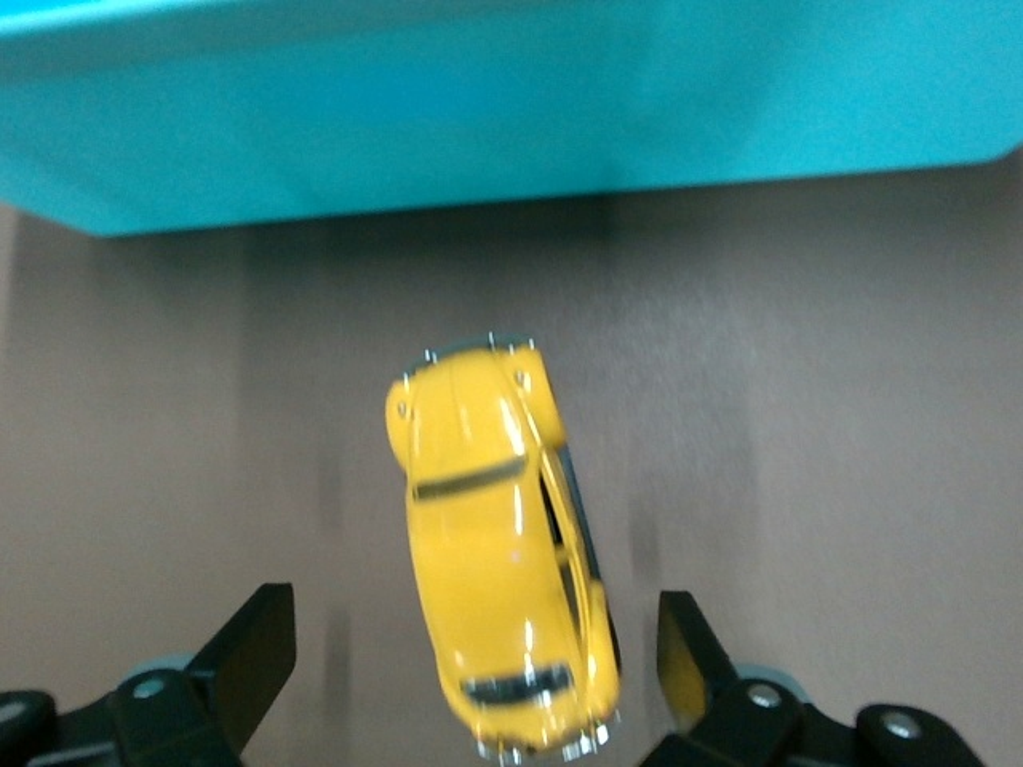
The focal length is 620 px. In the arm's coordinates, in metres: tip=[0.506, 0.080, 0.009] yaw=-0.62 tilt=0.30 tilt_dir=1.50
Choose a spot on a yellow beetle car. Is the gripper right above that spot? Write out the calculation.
Yellow beetle car: at (513, 600)
Going straight down, the gripper lands at: (477, 624)
Gap right in the image ≈ 0.014 m
Gap up in the image ≈ 0.010 m
Image right, in the arm's axes = (cos(yaw), sin(yaw)) = (cos(-0.62), sin(-0.62)) = (0.814, -0.581)
Image up, in the arm's axes = (-sin(yaw), cos(yaw)) = (0.581, 0.814)
Move = gap right * image right + gap up * image up = 0.014 * (0.814, -0.581) + 0.010 * (0.581, 0.814) = (0.017, 0.000) m
Target = tip + move = (0.506, 0.080) + (0.017, 0.000) = (0.523, 0.080) m
Length of the move = sqrt(0.017^2 + 0.000^2) = 0.017 m
Lined up (within 0.02 m)? 0.017 < 0.02, so yes
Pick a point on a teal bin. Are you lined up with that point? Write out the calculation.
Teal bin: at (154, 115)
Going straight down, the gripper lands at: (477, 624)
Gap right in the image ≈ -0.060 m
Gap up in the image ≈ 0.119 m
Image right, in the arm's axes = (cos(yaw), sin(yaw)) = (cos(-0.62), sin(-0.62)) = (0.814, -0.581)
Image up, in the arm's axes = (-sin(yaw), cos(yaw)) = (0.581, 0.814)
Move = gap right * image right + gap up * image up = -0.060 * (0.814, -0.581) + 0.119 * (0.581, 0.814) = (0.020, 0.132) m
Target = tip + move = (0.506, 0.080) + (0.020, 0.132) = (0.526, 0.212) m
Length of the move = sqrt(0.020^2 + 0.132^2) = 0.134 m
Lined up (within 0.02 m)? 0.134 >= 0.02, so no
